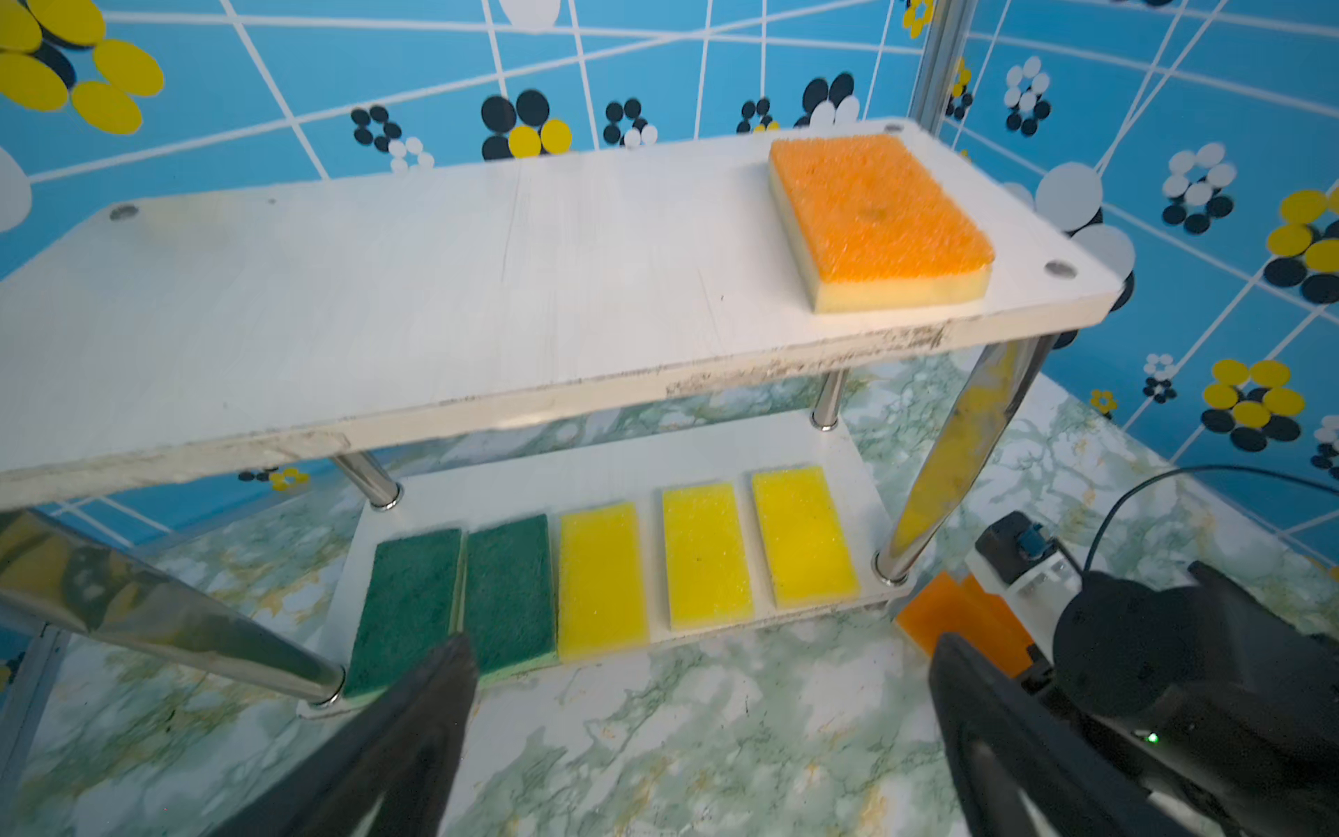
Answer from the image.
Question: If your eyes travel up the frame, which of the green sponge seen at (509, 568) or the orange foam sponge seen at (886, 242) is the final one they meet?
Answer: the orange foam sponge

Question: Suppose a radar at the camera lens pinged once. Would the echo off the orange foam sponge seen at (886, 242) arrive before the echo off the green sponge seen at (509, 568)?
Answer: yes

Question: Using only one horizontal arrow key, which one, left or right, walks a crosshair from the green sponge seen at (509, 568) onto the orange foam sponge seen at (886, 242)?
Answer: right

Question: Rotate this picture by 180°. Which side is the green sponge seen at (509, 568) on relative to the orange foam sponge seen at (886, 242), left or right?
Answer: right

